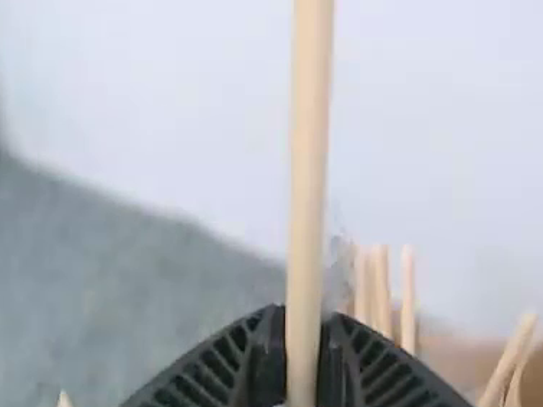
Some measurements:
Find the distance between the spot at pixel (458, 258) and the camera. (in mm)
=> 448 millimeters
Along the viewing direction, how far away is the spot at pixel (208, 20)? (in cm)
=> 43.5 centimeters
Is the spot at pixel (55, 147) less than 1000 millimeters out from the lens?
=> yep
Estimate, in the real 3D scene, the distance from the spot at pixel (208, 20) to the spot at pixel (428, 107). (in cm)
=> 15.6 centimeters
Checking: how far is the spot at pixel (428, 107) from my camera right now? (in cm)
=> 39.2 centimeters
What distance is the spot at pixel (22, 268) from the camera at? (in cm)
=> 46.0 centimeters
